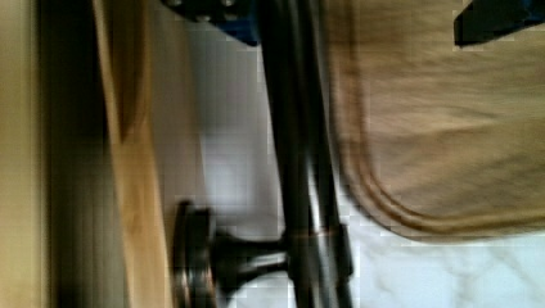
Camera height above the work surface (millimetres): 236
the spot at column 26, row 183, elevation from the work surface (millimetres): 133
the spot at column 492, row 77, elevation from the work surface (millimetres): 16
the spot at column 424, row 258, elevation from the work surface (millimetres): 0
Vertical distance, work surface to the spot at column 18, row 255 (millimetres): 133
